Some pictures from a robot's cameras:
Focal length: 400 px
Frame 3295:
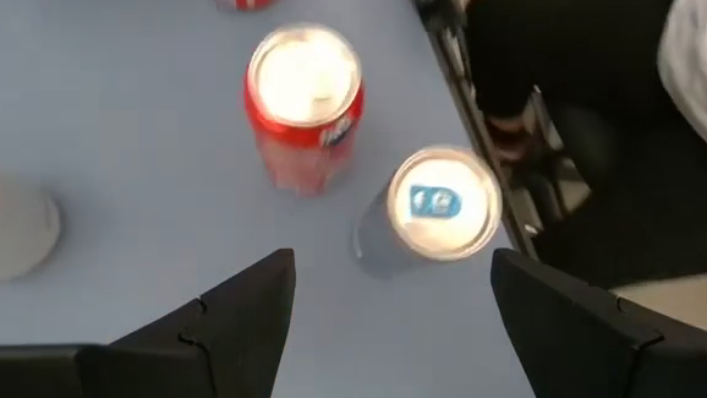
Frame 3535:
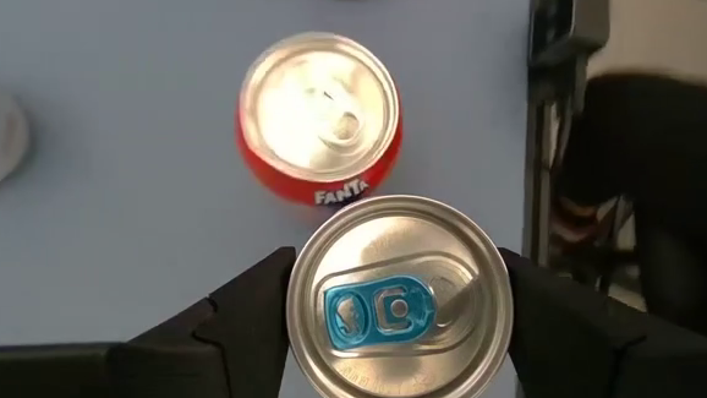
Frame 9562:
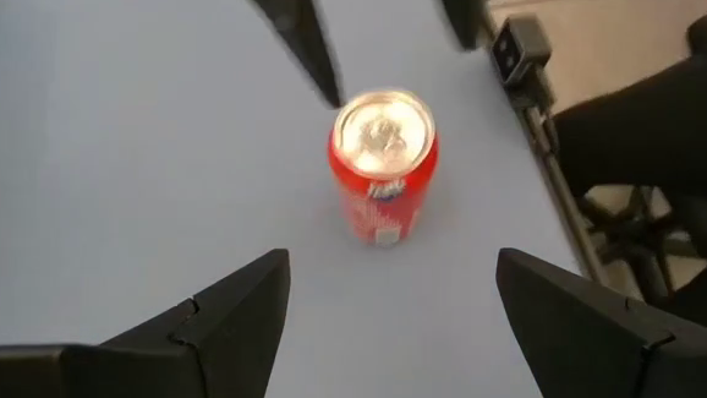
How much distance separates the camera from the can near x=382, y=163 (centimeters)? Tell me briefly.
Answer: I'd say 20.1 cm.
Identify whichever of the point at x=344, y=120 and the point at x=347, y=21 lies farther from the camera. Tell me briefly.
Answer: The point at x=347, y=21 is further away.
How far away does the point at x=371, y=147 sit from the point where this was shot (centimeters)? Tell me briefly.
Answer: Roughly 20.5 cm from the viewpoint.
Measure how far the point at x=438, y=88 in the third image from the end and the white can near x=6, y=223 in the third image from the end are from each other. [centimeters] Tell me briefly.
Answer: roughly 30.9 cm
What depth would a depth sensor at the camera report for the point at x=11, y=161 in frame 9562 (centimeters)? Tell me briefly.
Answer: About 34.2 cm from the camera.
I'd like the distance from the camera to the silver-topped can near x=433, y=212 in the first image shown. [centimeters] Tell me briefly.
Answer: Somewhere near 16.7 cm.
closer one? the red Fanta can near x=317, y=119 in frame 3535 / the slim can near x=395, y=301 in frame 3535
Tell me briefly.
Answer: Closer: the slim can
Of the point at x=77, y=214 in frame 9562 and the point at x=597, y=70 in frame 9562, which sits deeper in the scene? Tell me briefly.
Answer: It would be the point at x=597, y=70 in frame 9562.
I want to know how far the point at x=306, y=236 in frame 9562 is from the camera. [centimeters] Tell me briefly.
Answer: It's about 31.6 cm away.
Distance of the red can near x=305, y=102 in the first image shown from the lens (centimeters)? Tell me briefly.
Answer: Estimated at 17.8 cm.
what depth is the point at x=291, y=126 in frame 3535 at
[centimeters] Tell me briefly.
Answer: Approximately 13.6 cm.
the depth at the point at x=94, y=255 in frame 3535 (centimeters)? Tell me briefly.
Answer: The camera is 22.0 cm from the point at x=94, y=255 in frame 3535.
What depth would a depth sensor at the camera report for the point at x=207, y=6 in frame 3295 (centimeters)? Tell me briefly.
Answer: Around 31.9 cm.
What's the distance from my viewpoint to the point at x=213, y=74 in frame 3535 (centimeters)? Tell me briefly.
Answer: About 24.7 cm from the camera.
